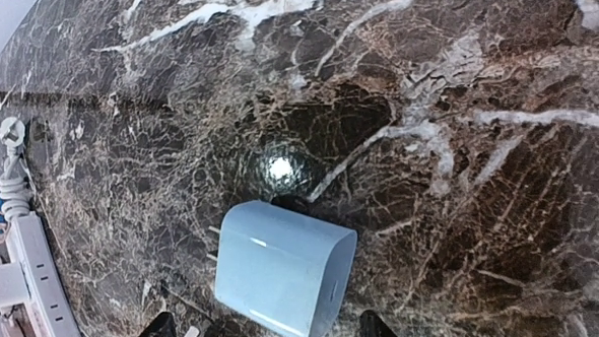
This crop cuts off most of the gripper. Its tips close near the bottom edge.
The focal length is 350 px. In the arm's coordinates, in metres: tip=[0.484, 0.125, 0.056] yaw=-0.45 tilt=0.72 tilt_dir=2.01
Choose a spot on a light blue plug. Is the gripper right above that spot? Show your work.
Light blue plug: at (284, 269)
Where the gripper would land: (290, 311)
Error right in the image ≈ -0.003 m
Error up in the image ≈ 0.015 m
Image right, in the arm's axes = (cos(yaw), sin(yaw)) = (cos(-0.45), sin(-0.45)) = (0.900, -0.435)
Image up, in the arm's axes = (-sin(yaw), cos(yaw)) = (0.435, 0.900)
Move = error right × image right + error up × image up = -0.003 × (0.900, -0.435) + 0.015 × (0.435, 0.900) = (0.004, 0.015) m
Goal = tip + move = (0.484, 0.125) + (0.004, 0.015) = (0.488, 0.140) m
Distance to move = √(0.004² + 0.015²) = 0.016 m
Lined up (within 0.02 m)? 0.016 < 0.02, so yes
